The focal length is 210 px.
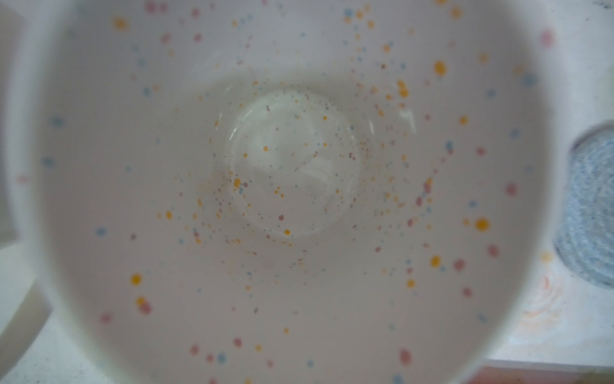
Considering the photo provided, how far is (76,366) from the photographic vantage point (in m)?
0.142

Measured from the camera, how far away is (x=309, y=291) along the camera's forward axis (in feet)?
0.201

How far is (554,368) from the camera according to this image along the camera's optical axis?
162mm

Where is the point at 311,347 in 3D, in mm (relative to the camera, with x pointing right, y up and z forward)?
(4, -46, 65)

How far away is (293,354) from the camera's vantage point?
0.207ft

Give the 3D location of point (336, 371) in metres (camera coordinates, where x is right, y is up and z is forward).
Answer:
(0.008, -0.036, 0.045)

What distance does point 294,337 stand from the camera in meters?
0.069

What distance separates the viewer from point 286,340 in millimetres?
68

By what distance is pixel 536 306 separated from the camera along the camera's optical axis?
0.521 ft

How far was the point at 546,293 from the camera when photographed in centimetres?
15.9

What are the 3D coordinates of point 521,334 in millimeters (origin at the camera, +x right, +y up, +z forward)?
(164, -103, 159)

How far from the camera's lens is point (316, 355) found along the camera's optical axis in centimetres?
6.2
